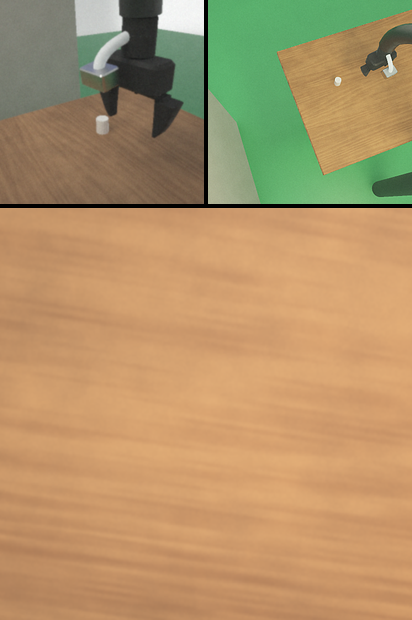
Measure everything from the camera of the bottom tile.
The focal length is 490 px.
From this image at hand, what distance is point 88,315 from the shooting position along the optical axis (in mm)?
158

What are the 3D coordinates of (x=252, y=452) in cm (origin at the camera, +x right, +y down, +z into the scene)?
(1.5, 1.3, 16.3)

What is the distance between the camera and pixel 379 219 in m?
0.158

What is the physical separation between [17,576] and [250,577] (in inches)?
3.19

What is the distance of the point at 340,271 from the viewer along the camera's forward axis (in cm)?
15.9

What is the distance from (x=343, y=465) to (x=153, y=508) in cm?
6.6

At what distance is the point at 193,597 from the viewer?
167mm

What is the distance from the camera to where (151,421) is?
161 millimetres

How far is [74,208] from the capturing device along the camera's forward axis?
0.508ft

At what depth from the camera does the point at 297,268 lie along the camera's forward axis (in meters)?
0.158

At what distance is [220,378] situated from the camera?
0.161 metres

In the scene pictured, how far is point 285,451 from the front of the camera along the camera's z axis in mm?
164

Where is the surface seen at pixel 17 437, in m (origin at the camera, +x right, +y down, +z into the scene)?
(-0.062, 0.008, 0.161)

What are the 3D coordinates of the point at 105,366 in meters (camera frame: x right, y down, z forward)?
(-0.033, -0.015, 0.159)
